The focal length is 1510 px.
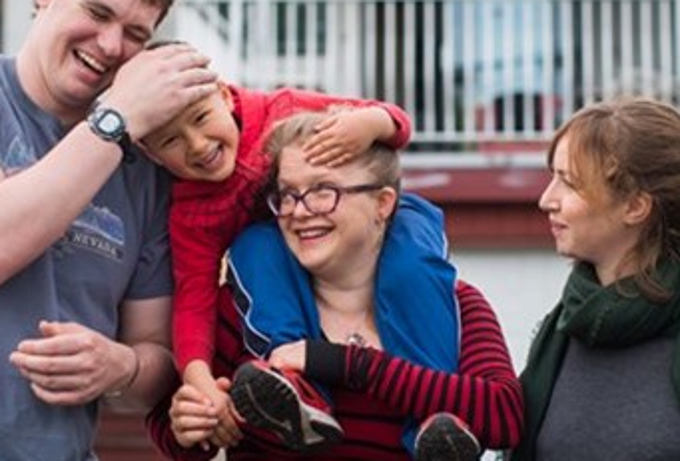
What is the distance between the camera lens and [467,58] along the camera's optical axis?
35.8ft

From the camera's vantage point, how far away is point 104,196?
267 cm

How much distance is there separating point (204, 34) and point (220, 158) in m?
7.93

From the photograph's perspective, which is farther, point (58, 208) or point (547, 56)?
point (547, 56)

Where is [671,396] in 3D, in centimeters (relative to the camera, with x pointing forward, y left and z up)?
(263, -57, -29)

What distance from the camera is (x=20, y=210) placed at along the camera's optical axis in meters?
2.37

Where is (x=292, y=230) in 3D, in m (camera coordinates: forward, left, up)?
(2.67, 0.08, 0.00)

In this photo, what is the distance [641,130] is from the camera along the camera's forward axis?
8.86ft

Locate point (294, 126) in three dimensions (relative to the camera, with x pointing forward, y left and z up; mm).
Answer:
(2698, 82, 185)

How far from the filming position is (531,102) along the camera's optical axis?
10831 millimetres

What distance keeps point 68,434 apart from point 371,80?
344 inches

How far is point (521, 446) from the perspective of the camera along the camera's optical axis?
275cm

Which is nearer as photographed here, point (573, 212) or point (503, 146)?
point (573, 212)

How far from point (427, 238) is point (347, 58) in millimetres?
8478

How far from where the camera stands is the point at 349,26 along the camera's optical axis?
1082 cm

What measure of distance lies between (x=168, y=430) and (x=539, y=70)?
9.18 m

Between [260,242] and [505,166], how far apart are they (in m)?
7.56

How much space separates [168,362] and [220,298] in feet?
0.49

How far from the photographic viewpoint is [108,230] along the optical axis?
8.73ft

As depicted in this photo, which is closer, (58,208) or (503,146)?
(58,208)

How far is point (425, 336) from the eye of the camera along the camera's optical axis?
264 cm
